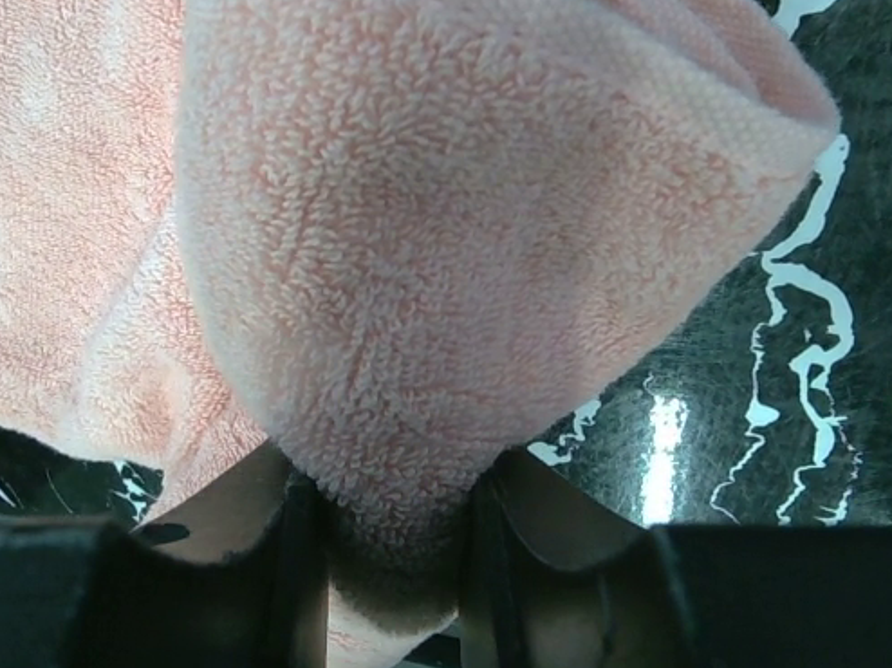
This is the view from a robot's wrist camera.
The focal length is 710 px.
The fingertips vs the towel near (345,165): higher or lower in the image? Lower.
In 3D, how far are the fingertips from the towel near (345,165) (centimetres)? Around 7.5 cm.
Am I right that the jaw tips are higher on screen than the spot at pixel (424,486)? Yes.
